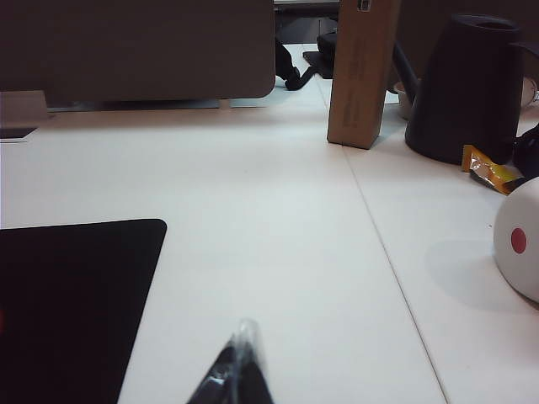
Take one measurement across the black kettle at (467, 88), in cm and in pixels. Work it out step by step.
Actual size: about 17.8 cm
Edges: (398, 72), (519, 101)
Size in pixels = sqrt((519 - 398)^2 + (101 - 72)^2) = 124 px
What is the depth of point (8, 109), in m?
0.694
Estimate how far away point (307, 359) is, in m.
0.261
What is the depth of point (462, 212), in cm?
41.8
